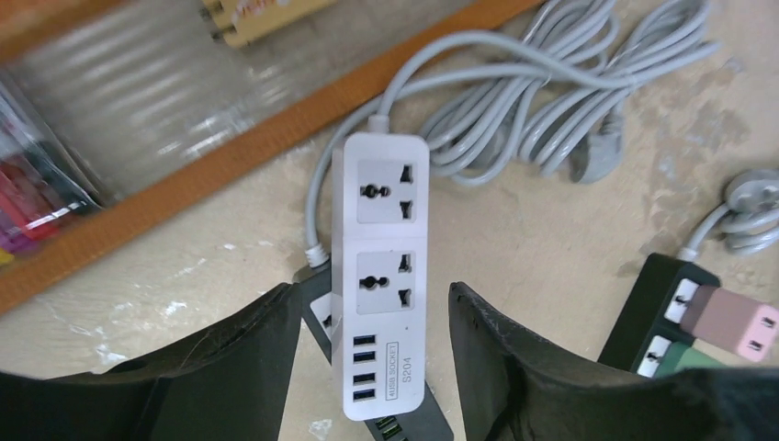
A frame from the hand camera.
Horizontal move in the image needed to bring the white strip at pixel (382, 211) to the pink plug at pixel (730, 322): right.
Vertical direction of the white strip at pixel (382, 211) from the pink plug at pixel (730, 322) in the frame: up
